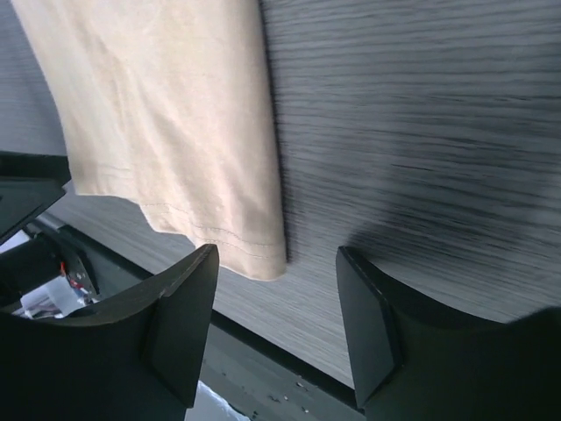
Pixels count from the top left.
1. Compute the depth of point (182, 137) in camera coordinates. (Unit: cm)
17.5
2. If you measured from the camera, how much farther would point (162, 262) be than point (338, 253), in cm?
13.8
3. Which sits in front relative to the camera, point (216, 18) or point (176, 266)?
point (176, 266)
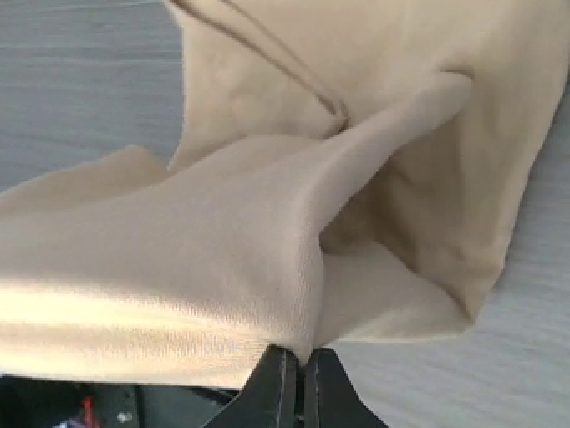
4. Compute the depth of point (214, 12) in camera coordinates. (Unit: cm)
37.8
5. If you measured from the camera, how much farther would point (193, 0) be than point (144, 305), in cm?
21.9
6. Which sits in front relative to the camera, point (321, 12) or point (22, 353)?
point (22, 353)
